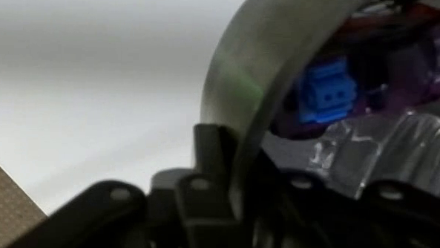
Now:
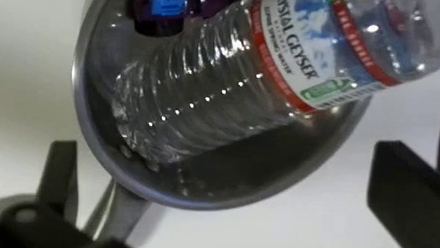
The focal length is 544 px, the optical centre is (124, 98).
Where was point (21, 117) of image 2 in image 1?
[146, 57]
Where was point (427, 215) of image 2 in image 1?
on the gripper
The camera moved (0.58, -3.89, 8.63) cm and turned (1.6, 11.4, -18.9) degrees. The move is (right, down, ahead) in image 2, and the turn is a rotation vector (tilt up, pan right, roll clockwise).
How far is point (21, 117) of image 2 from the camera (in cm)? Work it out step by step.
Match in image 1: (146, 57)
Lens distortion: small
Without the rotation = (146, 57) rotated by (-1.6, -11.4, 18.9) degrees = (49, 63)
Parallax in y = 63 − 117 = -54 px
Pixels from centre = 63 − 98 = -35 px
Depth = (focal length × move down − pixels from centre × move ahead) / parallax = (544 × (-3.89) − (-35) × 8.63) / (-54) = (-2116.16 − (-302.05)) / (-54) = -1814.11 / (-54) = 33.6 cm
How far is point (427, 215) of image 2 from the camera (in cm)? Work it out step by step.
Match in image 1: it moves with the camera, so can't triangulate
Estimated depth ≈ 13.1 cm
